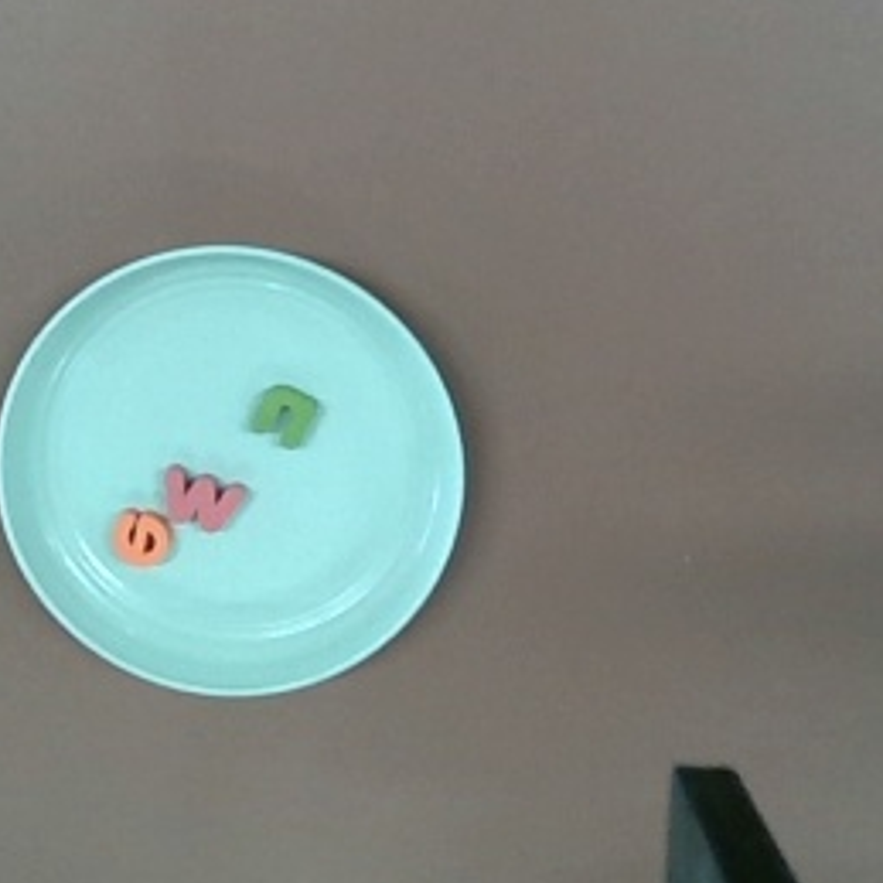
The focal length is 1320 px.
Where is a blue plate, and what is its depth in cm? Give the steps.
Pixel: (148, 369)
Endpoints: (230, 247), (230, 693)
Size in the image = 693 - 247 = 446 px
Physical size: about 19.8 cm
Depth = focal length * physical size / size in the image = 1320 * 19.8 / 446 = 58.6 cm
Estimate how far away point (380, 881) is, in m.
0.615
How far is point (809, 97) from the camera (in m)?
0.545
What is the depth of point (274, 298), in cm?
56.1
